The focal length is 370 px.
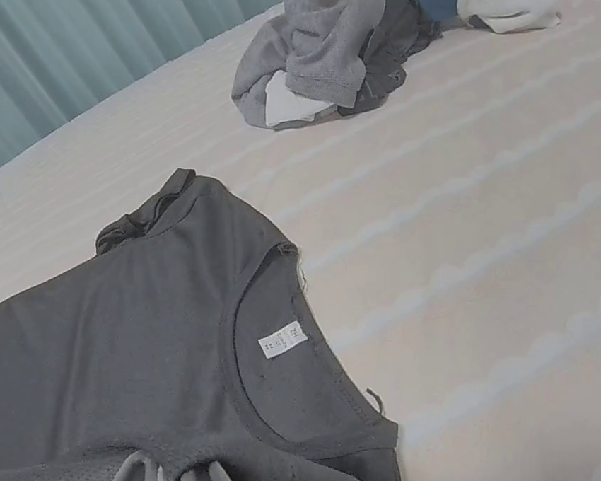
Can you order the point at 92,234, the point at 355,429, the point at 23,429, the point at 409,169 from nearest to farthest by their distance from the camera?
the point at 355,429 → the point at 23,429 → the point at 409,169 → the point at 92,234

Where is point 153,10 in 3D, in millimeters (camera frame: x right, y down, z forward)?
(-536, -972, 1297)

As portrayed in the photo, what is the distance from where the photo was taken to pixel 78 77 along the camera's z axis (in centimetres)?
135.5

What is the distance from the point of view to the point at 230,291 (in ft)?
1.006

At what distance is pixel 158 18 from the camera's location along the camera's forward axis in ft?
4.348

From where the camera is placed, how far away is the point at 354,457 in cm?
18.9

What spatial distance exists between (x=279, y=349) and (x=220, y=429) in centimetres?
7.0

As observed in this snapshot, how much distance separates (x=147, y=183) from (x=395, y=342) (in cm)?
43.3

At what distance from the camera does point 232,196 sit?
0.400 meters

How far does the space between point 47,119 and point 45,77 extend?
0.214m

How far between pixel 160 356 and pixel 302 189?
0.724 ft

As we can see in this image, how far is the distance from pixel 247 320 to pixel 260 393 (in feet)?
0.211

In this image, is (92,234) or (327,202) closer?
(327,202)

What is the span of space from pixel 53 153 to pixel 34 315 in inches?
32.90

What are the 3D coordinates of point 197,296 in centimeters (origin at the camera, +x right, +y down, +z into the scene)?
(-8.9, 5.0, 31.3)

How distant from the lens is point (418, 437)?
195mm

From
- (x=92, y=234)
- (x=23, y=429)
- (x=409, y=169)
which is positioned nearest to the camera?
(x=23, y=429)

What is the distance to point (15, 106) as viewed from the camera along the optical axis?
1.322 metres

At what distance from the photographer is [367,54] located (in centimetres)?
47.1

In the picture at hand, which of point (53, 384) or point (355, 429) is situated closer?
point (355, 429)

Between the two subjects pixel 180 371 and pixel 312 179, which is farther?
pixel 312 179

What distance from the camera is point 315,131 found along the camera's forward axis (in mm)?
472

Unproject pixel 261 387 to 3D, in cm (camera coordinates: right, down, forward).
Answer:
(-2.2, 9.9, 23.9)
